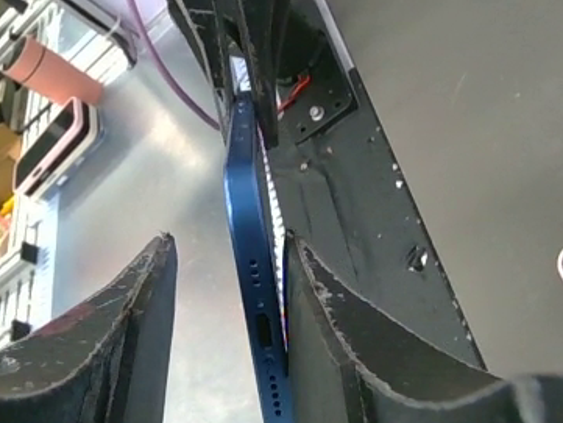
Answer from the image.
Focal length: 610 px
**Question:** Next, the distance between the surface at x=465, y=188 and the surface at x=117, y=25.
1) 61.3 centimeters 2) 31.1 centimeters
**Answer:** 1)

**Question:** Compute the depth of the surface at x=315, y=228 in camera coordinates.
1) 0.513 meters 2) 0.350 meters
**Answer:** 1)

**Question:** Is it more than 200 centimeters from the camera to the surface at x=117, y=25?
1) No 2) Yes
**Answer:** 1)

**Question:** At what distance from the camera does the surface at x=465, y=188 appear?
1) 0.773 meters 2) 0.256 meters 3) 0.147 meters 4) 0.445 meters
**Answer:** 4)

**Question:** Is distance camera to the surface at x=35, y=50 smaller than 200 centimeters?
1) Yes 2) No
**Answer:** 1)

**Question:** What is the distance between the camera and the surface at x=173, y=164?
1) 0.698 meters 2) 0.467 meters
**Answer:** 1)

